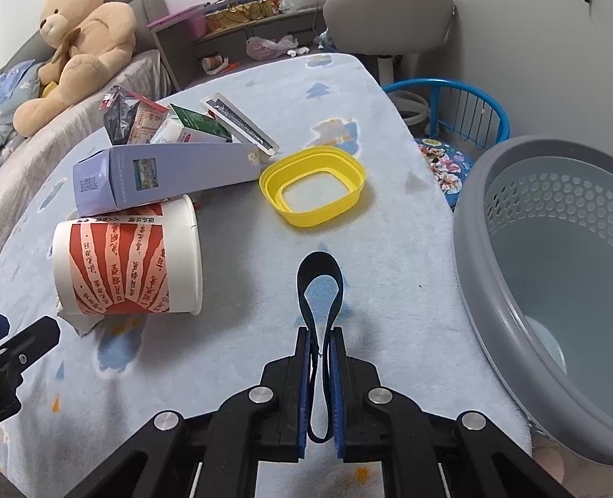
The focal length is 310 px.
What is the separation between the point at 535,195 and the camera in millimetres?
222

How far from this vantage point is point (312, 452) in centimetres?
11.7

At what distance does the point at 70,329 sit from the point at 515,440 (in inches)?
12.45

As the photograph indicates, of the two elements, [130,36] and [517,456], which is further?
[130,36]

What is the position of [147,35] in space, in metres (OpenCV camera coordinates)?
(-0.826, -1.101, 1.113)

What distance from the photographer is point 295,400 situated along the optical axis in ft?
0.255

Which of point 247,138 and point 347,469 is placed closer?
point 347,469

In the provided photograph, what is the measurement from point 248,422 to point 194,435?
17 millimetres

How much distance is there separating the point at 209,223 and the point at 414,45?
0.781 meters

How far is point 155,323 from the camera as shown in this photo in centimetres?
18.2

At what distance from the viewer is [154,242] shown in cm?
13.6

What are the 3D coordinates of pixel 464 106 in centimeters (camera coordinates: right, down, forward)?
(43.9, -40.9, 70.6)

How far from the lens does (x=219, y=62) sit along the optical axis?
1157 millimetres

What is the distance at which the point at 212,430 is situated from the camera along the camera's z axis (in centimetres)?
6.1

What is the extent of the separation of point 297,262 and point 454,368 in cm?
11.1

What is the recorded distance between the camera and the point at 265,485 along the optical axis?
0.109 metres

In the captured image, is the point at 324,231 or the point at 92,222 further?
the point at 324,231

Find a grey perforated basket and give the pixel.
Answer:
(587,284)
